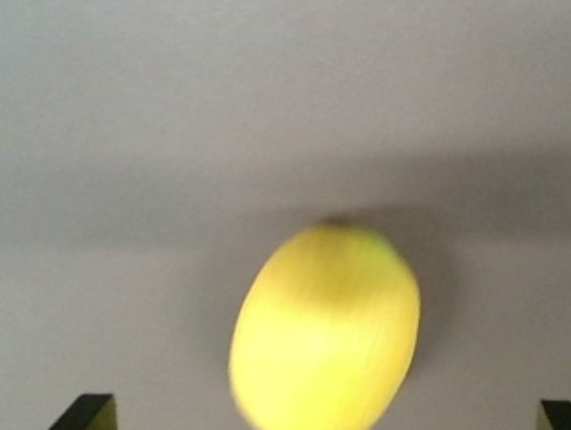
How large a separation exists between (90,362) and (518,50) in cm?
22.1

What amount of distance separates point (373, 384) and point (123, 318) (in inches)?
4.82

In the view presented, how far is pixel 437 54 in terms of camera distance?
0.796ft

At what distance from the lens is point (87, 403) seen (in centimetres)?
15.1

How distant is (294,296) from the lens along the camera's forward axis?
0.24 metres

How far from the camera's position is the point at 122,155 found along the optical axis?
0.921 ft

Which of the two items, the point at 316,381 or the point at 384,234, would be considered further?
the point at 384,234

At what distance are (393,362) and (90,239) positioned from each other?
13.5 centimetres

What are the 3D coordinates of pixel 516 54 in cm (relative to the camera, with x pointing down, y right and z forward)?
(-5.6, 8.1, 23.7)

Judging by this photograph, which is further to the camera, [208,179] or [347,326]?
[208,179]

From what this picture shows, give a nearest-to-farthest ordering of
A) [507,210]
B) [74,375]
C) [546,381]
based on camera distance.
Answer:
[507,210]
[546,381]
[74,375]

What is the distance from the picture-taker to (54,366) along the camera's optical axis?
12.95 inches

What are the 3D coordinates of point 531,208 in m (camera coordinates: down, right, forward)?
(-0.002, 0.093, 0.259)

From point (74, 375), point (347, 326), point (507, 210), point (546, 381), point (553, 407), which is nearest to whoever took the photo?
point (553, 407)

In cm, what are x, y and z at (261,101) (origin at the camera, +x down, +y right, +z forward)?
(-4.2, -0.8, 26.2)

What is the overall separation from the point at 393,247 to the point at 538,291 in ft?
0.20

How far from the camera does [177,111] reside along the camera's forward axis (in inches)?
10.61

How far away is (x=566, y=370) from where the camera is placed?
28.5 cm

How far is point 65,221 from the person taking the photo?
0.30m

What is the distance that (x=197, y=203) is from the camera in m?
0.28

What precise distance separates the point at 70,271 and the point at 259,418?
10.7 cm

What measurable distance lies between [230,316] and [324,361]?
77 mm
